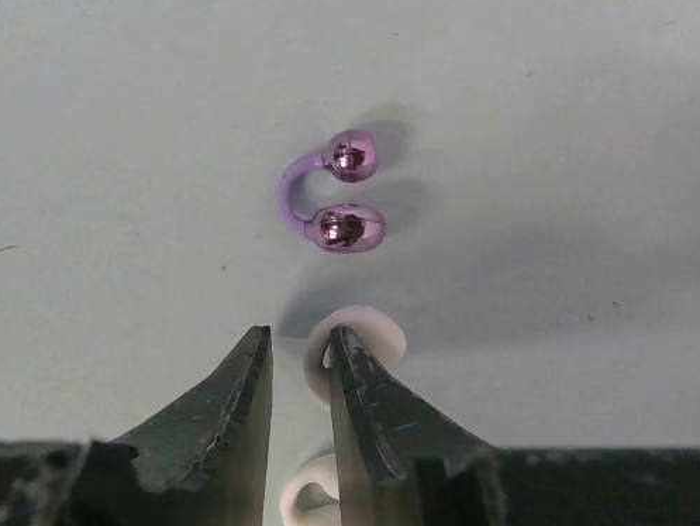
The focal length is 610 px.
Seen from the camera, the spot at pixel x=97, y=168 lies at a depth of 14.0 centimetres.
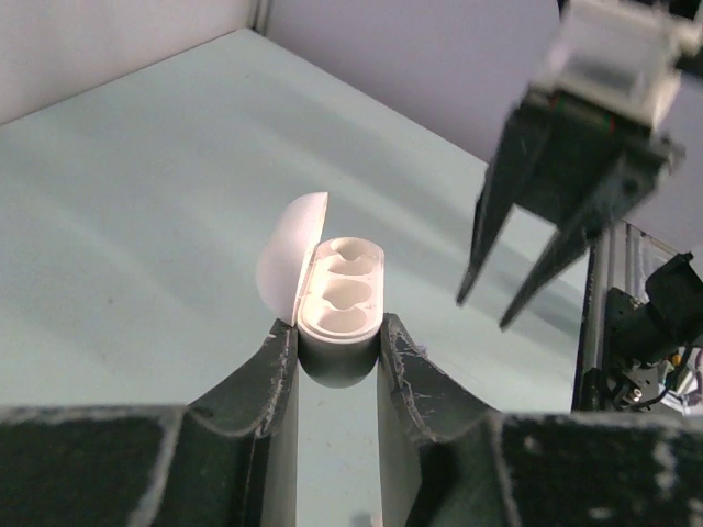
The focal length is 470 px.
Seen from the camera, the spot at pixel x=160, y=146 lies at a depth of 58.1 centimetres.
